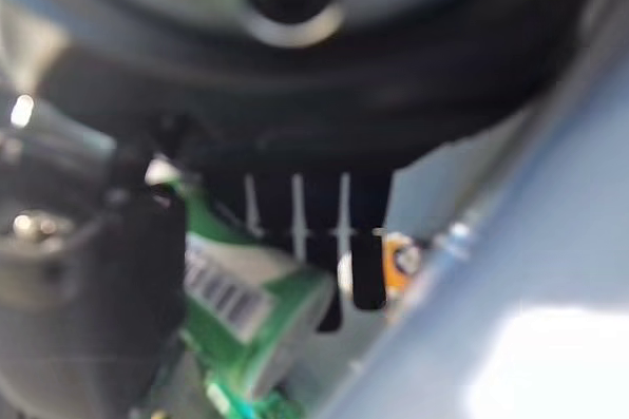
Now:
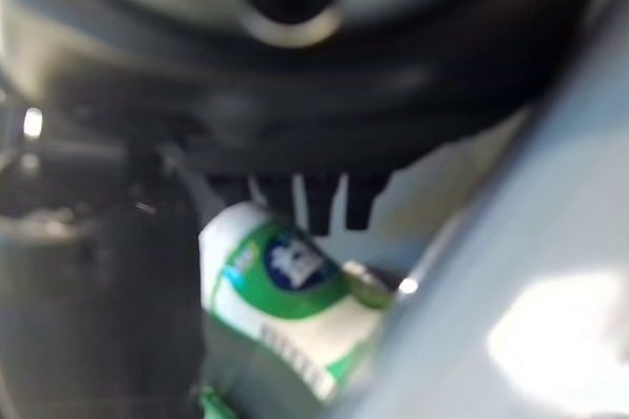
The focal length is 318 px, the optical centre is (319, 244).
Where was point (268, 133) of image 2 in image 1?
on the gripper
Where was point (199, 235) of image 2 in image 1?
moved
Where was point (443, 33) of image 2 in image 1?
on the gripper
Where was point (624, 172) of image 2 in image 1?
out of view
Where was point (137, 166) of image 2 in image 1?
on the gripper
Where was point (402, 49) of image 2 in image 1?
on the gripper
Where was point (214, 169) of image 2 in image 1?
on the gripper
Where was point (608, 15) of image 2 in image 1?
on the gripper
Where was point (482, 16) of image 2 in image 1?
on the gripper
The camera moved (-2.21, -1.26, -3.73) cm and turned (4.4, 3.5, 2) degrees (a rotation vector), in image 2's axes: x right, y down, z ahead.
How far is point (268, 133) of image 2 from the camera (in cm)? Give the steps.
Match in image 1: it moves with the camera, so can't triangulate
Depth by eye: about 5.8 cm
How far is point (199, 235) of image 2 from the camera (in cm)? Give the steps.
Match in image 1: it moved, so can't triangulate
Depth by eye: about 6.2 cm
